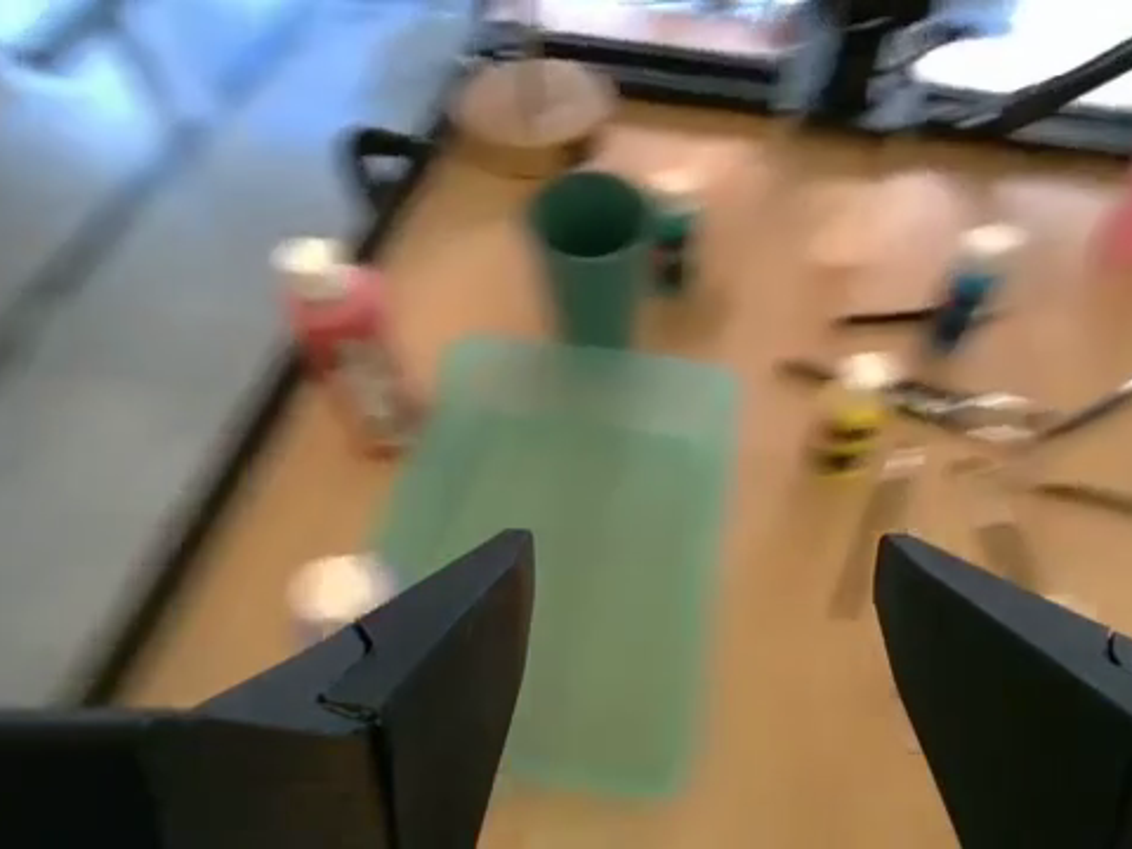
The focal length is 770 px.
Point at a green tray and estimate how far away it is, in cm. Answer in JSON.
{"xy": [574, 449], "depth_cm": 52.2}
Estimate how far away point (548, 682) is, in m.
0.434
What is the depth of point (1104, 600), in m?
0.464
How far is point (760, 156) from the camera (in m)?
0.705
